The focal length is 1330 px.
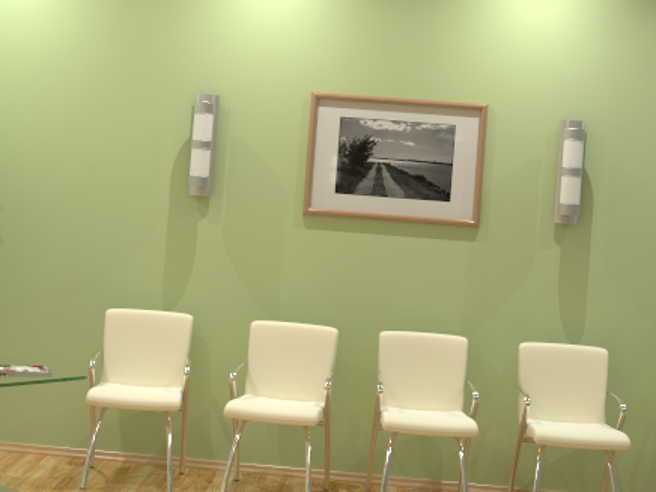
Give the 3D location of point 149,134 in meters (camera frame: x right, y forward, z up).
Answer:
(-1.02, 7.61, 0.64)

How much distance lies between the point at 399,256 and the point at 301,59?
4.10 feet

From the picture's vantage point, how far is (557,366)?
7.37m

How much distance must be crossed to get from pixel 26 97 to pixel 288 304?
1925 mm

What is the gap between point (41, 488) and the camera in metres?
6.93

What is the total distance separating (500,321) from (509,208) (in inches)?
25.0

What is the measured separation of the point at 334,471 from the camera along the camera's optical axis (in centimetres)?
764

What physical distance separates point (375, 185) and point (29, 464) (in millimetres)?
2461

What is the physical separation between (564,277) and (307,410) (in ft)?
5.56

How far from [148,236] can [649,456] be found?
3.07m

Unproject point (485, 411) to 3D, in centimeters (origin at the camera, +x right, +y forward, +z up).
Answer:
(88, 759, -92)

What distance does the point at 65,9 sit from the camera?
7.60 metres

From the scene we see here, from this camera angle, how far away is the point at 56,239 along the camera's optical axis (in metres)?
7.66

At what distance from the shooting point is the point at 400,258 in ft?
24.8

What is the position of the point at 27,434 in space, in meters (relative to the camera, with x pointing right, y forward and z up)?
(-1.72, 7.72, -1.07)

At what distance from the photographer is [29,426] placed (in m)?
7.72

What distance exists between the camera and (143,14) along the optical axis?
7.58 m

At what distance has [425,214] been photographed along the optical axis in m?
7.55
